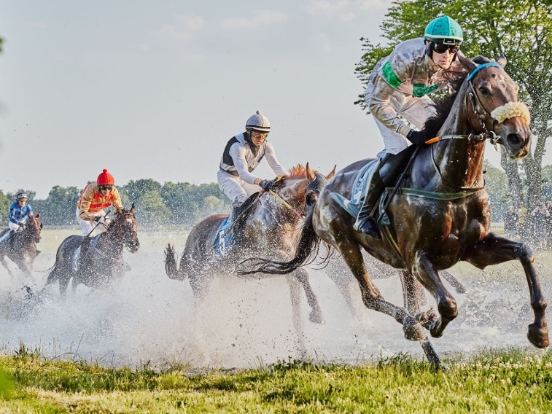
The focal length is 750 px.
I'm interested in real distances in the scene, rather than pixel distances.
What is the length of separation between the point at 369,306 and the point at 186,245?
4.89 metres

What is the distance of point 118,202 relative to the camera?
13271 millimetres

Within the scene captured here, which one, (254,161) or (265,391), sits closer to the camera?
(265,391)

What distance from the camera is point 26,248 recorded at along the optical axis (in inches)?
700

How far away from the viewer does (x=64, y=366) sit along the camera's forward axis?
7.38 m

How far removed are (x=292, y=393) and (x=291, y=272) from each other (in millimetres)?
3363

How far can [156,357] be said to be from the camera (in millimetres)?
8652

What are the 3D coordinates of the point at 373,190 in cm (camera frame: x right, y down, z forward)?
(84, -14, 641)

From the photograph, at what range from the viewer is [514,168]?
76.9ft

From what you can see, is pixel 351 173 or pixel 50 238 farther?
pixel 50 238

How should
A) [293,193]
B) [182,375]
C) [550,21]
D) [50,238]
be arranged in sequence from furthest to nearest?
1. [50,238]
2. [550,21]
3. [293,193]
4. [182,375]

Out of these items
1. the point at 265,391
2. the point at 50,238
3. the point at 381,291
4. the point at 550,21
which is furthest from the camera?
the point at 50,238

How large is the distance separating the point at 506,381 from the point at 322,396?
129 centimetres

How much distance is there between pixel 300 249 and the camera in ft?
26.4

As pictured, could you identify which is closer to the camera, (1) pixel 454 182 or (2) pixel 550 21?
(1) pixel 454 182

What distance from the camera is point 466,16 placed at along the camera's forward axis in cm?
2442

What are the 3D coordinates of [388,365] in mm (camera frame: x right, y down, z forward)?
(914, 1291, 6091)

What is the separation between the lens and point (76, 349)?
346 inches

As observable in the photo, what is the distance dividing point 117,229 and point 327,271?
160 inches

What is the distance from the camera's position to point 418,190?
235 inches

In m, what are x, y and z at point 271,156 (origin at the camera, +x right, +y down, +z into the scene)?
(-0.06, -0.72, 10.66)

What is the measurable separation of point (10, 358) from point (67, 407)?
2.80 metres

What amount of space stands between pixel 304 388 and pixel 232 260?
513cm
